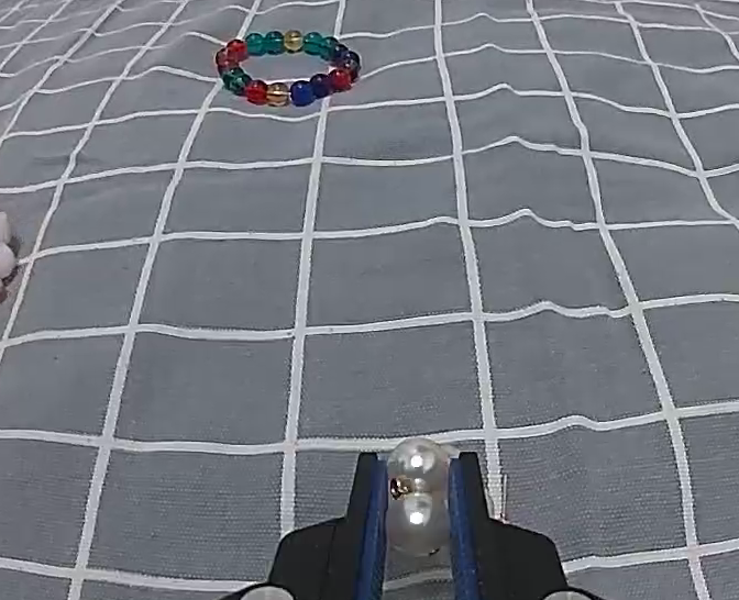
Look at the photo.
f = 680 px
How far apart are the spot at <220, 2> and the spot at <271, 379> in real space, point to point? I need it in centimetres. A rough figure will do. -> About 27 centimeters.
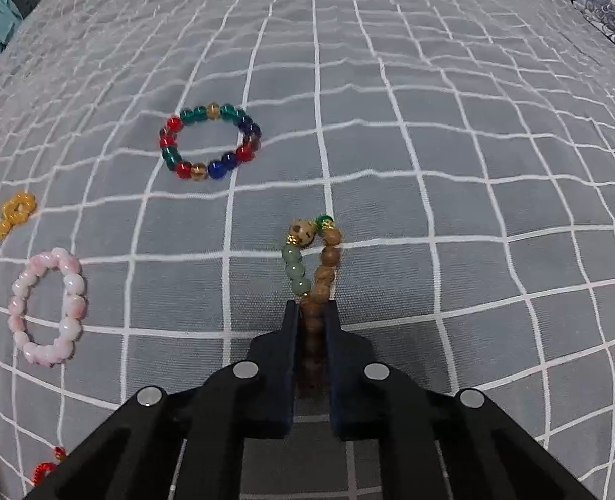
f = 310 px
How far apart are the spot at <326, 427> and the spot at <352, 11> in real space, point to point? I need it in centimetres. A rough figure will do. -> About 37 centimeters.
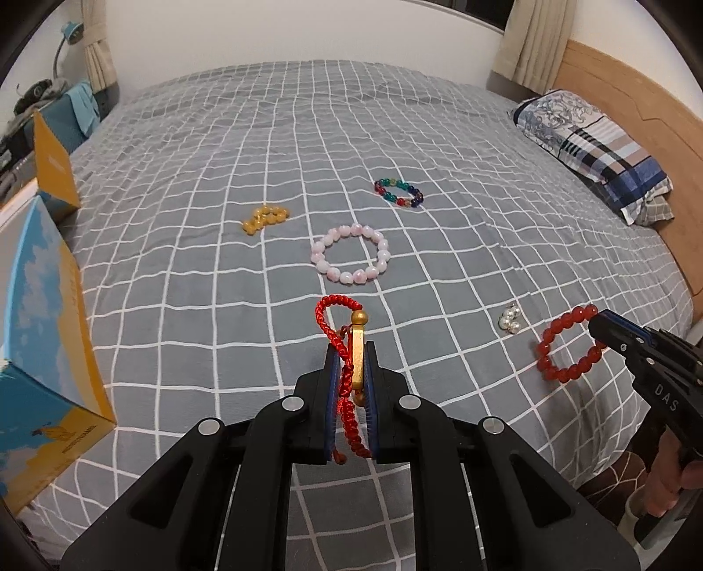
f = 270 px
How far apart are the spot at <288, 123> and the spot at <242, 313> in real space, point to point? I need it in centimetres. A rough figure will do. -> About 49 centimeters.
